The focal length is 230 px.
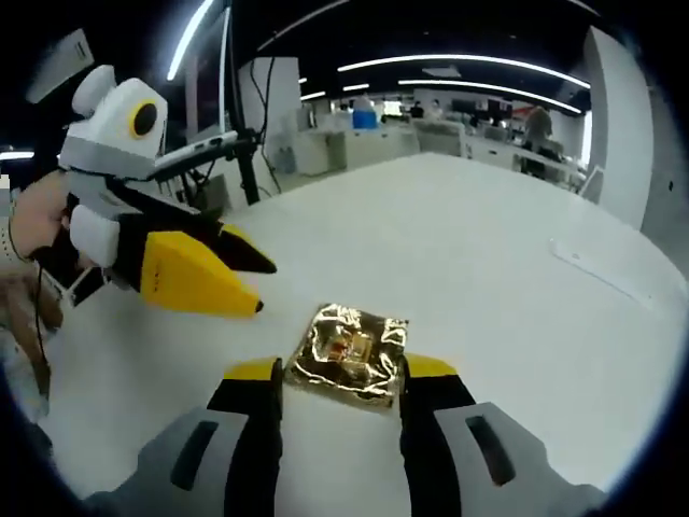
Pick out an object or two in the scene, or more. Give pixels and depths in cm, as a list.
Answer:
- gold packet (346,354): 12.8 cm

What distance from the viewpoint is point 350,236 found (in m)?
0.26

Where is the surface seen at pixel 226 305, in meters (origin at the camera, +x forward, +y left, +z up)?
(0.072, 0.040, -0.016)

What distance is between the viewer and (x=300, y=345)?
0.450ft

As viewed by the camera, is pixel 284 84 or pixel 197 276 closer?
pixel 197 276

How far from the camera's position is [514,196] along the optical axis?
358 millimetres

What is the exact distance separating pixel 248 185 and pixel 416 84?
5620 millimetres

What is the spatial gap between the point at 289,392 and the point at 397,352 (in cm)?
6.8

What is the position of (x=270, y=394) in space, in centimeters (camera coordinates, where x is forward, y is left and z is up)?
(7.1, 2.6, -5.0)

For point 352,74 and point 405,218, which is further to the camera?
point 352,74

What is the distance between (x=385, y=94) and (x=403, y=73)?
734 millimetres

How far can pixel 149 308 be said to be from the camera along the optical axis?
171mm

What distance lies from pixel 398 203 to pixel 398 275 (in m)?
0.18

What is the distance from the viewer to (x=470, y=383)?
0.335 ft

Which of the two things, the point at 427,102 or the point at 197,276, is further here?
the point at 427,102

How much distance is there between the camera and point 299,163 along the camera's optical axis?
334.1 cm

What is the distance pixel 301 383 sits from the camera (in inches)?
4.58

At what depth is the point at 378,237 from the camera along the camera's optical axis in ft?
0.81
